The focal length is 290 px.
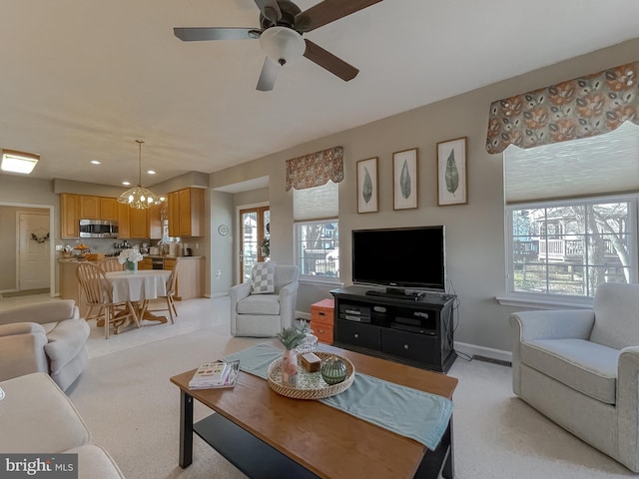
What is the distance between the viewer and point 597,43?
2.22 meters

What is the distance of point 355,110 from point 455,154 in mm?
1200

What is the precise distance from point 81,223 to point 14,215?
2.09 metres

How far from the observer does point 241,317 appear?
3.41 metres

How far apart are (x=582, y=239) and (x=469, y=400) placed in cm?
169

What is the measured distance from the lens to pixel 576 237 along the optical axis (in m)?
2.47

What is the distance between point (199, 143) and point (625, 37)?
15.2 feet

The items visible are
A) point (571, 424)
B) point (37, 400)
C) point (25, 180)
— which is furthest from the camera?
point (25, 180)

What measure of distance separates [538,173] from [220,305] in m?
5.06

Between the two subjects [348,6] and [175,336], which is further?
[175,336]

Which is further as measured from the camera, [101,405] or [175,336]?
[175,336]

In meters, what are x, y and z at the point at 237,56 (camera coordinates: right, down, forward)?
(-0.65, -1.45, 2.28)

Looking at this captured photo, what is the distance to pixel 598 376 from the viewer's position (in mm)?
1530

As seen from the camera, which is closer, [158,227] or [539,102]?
[539,102]

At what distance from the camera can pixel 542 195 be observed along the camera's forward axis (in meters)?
2.58

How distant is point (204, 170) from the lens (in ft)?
19.4

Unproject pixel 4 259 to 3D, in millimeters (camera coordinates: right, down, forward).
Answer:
(-7528, 489, 6859)

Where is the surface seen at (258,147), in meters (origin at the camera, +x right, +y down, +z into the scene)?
(-0.97, -1.45, 4.52)

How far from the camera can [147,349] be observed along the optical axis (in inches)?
123

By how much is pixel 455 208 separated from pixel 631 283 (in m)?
1.40

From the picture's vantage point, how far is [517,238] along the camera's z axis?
108 inches

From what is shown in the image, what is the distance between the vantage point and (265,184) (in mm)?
5676

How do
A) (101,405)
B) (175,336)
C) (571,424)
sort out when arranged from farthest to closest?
(175,336), (101,405), (571,424)
